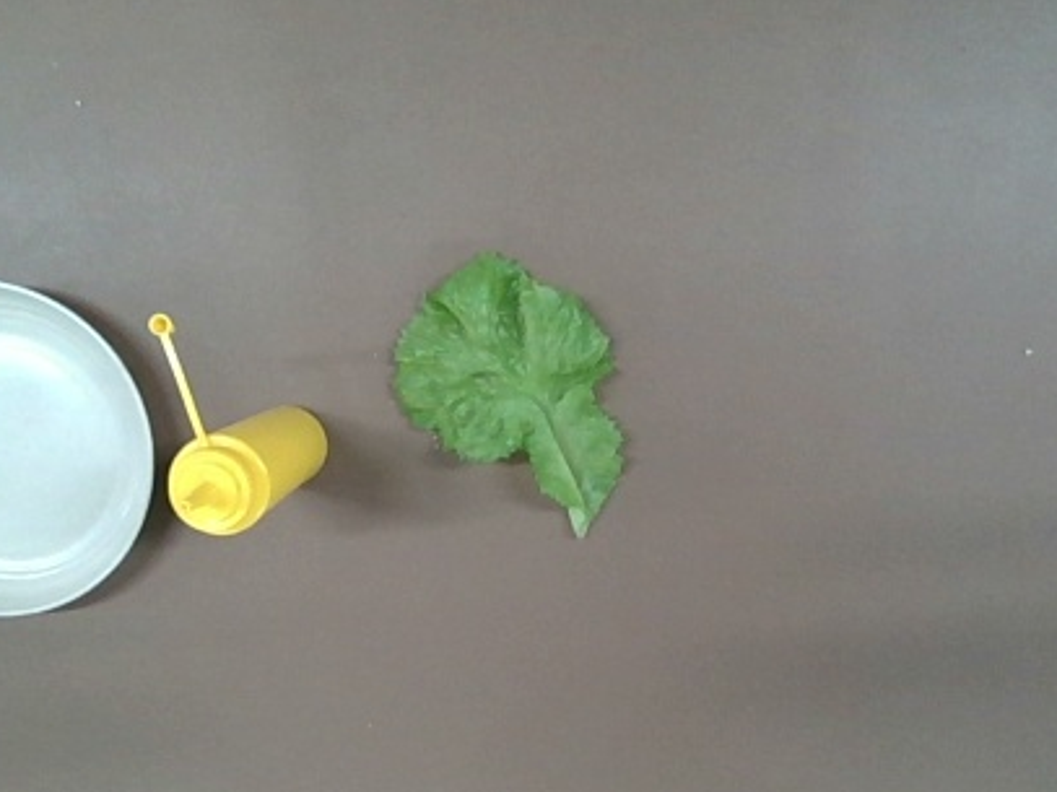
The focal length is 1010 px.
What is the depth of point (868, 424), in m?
0.592
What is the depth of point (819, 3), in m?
0.553
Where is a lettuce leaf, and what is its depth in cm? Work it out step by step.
Position in the image: (502, 354)
Edge pixels: (420, 311), (622, 447)
Span in pixels = √((622 - 420)² + (447 - 311)²) = 244 px
True span ≈ 14.1 cm
Distance = focal length · true span / span in pixels = 1010 · 14.1 / 244 = 58.4 cm
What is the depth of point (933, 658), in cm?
61.6
